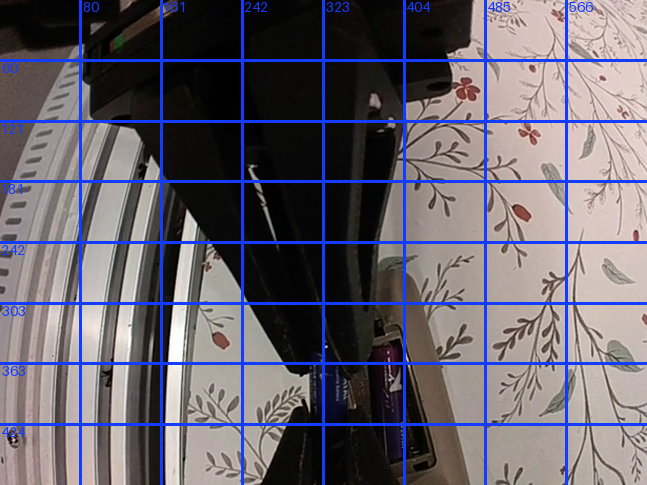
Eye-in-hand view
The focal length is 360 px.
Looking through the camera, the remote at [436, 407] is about 11.8 cm away.
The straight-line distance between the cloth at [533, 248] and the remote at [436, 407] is 9.2 cm.
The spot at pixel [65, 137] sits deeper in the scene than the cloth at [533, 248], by 3.2 cm.
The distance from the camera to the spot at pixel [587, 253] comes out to 15.3 cm.
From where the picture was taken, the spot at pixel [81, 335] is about 14.8 cm away.
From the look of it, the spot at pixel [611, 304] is 14.4 cm from the camera.
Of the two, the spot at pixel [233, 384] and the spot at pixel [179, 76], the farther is the spot at pixel [233, 384].
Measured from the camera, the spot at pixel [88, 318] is 15.0 cm away.
